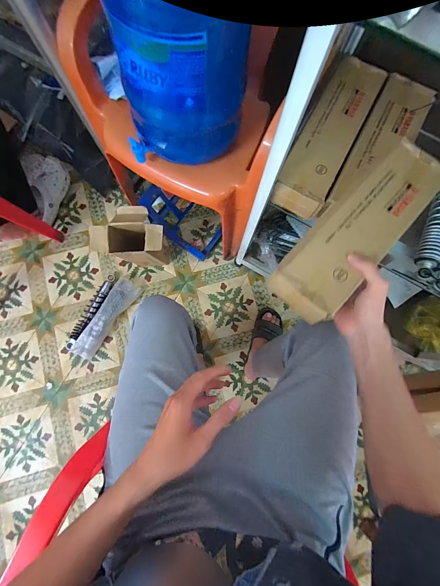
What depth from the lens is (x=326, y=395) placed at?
459mm

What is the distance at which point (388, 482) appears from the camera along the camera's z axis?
1.090 ft

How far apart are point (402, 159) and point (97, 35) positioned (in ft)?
2.392

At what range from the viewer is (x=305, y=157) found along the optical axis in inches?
20.59

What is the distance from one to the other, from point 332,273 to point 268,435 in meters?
0.288

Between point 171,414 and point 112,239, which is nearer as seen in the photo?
point 171,414

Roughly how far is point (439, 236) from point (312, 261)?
1.127ft

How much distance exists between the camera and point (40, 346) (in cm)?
95.6

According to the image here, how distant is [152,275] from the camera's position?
102.4 centimetres

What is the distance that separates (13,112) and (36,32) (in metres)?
0.576

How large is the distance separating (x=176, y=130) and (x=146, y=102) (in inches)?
2.92

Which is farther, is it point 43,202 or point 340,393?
point 43,202

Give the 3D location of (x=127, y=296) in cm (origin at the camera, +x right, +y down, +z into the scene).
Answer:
(-34.6, 1.4, 97.4)

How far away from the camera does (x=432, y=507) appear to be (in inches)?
11.86

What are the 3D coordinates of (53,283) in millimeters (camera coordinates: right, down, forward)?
(-644, -38, 1001)

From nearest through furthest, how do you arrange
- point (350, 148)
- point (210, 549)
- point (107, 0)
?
point (210, 549) → point (107, 0) → point (350, 148)

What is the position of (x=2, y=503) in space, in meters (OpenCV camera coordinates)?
(-0.712, 0.690, 0.849)

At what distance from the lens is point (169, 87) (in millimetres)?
443

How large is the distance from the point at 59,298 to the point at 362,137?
3.515 feet

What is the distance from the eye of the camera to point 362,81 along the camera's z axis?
53.6 cm

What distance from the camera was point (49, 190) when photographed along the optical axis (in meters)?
0.951

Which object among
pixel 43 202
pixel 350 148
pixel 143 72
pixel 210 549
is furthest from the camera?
pixel 43 202

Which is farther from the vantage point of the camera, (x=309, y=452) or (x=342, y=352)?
(x=342, y=352)
